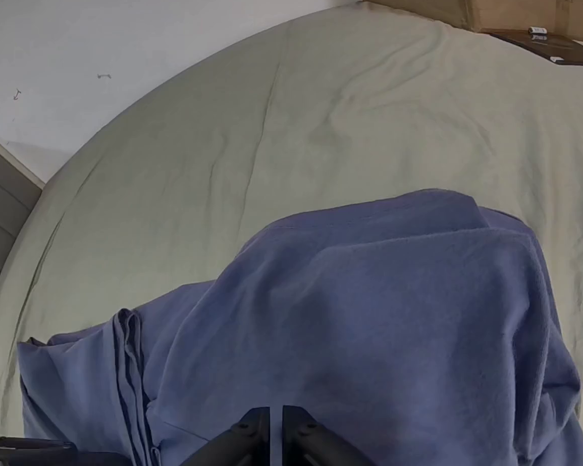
Input: Along the viewing direction, how far away is the point at (99, 300)? Use cm.
Output: 26.2
Input: Along the viewing direction, how far away is the point at (354, 176)? Use cm.
Output: 23.1
Input: Along the viewing direction, how far away is the point at (216, 412)? Use cm.
Output: 13.2
Input: Along the viewing direction, how far away is the point at (155, 116)? Use cm.
Output: 60.2
Input: Along the viewing direction, how far away is the point at (282, 162)? Use cm.
Output: 27.5
Input: Along the viewing direction, how far away is the point at (261, 305)? Use cm.
Output: 15.0
Input: Give me the range from the camera to the point at (136, 362). Use cm.
Output: 17.5
Input: I want to know how far the point at (216, 412) is from the point at (354, 176). Use cm.
Output: 19.8
